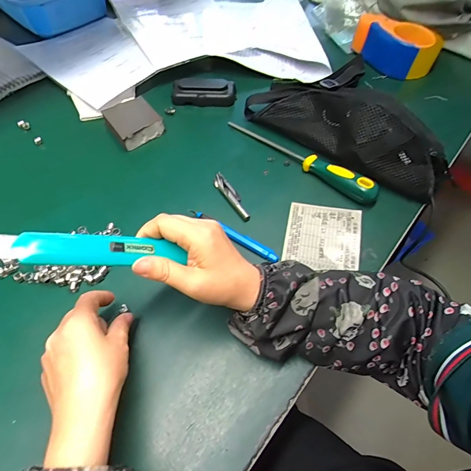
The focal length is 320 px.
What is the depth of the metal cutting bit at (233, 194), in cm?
42.5
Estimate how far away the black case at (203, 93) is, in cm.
52.9
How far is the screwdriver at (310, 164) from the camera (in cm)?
45.0
